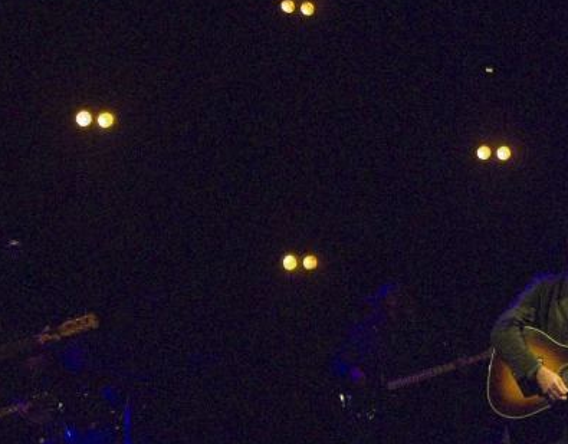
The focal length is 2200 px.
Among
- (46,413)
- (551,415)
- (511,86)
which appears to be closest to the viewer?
(551,415)

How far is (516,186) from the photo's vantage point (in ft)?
54.3

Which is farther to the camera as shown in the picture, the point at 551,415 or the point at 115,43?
the point at 115,43

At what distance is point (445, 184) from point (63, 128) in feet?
10.3

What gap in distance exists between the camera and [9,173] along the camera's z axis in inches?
566

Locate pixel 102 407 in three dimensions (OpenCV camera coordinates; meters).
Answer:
(-1.20, 1.23, 14.67)

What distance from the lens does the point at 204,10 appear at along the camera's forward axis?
15133mm

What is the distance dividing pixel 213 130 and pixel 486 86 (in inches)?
89.0

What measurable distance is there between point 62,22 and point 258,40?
1605 millimetres

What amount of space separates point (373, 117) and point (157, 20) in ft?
6.39

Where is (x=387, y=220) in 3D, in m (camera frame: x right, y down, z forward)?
(0.76, -0.01, 16.22)

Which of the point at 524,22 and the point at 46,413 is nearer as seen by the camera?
the point at 46,413

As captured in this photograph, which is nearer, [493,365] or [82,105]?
[493,365]

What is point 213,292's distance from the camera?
614 inches

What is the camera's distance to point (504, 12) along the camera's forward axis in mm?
16368

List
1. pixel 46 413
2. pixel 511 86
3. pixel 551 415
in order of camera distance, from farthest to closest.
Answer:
pixel 511 86, pixel 46 413, pixel 551 415

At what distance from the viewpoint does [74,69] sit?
47.7 feet

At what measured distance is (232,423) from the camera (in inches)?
633

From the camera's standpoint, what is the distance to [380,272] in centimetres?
1655

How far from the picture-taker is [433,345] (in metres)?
16.5

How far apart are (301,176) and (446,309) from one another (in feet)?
5.94

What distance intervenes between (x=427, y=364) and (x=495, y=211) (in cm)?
125

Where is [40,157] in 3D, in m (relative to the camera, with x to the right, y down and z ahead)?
(-1.59, -0.42, 14.49)
